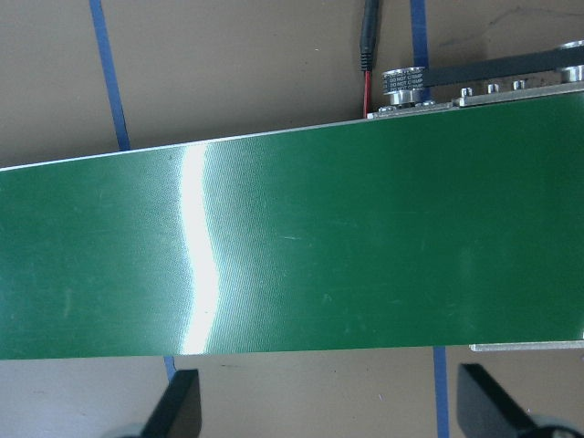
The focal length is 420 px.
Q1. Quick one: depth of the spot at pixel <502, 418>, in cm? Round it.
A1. 11 cm

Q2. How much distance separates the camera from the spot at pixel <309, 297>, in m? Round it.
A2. 0.28 m

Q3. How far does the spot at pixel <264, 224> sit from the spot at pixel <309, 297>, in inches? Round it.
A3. 2 in

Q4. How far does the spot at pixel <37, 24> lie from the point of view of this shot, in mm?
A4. 339 mm

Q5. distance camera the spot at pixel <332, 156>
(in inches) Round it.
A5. 10 in

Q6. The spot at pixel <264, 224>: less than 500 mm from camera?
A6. yes

